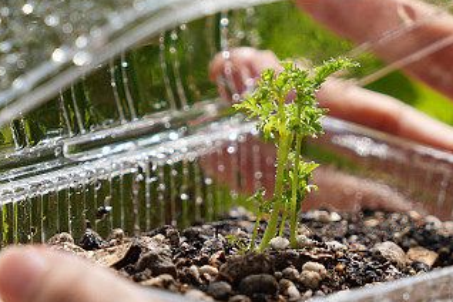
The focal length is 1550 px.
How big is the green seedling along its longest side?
4.3 cm
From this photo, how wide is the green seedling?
2.0 cm
